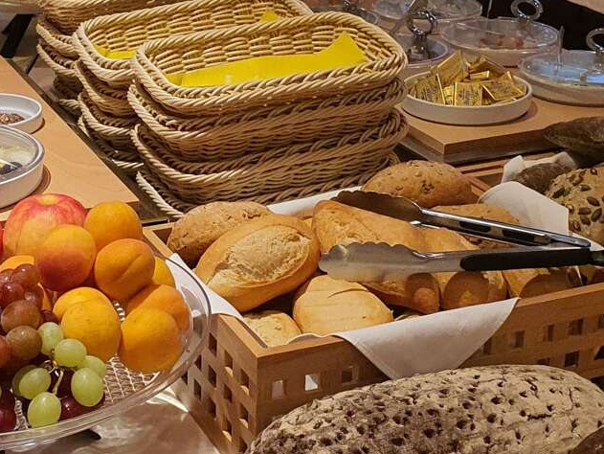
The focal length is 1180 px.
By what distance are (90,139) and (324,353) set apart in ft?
2.05

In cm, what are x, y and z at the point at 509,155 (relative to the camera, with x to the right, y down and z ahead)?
(25, -8, 139)

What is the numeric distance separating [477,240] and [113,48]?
60 cm

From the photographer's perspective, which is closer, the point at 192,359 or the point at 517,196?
the point at 192,359

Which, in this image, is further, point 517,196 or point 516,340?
point 517,196

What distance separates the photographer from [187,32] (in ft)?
4.82

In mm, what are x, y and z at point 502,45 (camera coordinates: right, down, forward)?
(290, -263, 1705)

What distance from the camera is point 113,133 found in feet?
4.31

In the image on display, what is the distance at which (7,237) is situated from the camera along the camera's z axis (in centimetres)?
95

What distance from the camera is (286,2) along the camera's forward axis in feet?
5.09

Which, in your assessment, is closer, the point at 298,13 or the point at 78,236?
the point at 78,236

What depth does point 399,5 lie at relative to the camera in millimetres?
1876

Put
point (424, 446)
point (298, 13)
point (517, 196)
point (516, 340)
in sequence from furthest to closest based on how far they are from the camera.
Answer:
point (298, 13)
point (517, 196)
point (516, 340)
point (424, 446)

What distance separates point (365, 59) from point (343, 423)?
62 centimetres

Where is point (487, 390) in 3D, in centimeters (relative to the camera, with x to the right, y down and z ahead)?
(13, 11, 81)

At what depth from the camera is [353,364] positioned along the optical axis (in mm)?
852

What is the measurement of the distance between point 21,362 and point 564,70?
986 mm

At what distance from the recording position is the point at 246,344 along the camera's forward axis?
835 mm

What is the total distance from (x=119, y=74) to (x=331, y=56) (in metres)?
0.23

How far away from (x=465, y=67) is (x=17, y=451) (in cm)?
81

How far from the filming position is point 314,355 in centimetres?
83

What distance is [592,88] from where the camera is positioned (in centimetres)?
150

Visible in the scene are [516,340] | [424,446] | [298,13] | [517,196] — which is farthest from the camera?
[298,13]
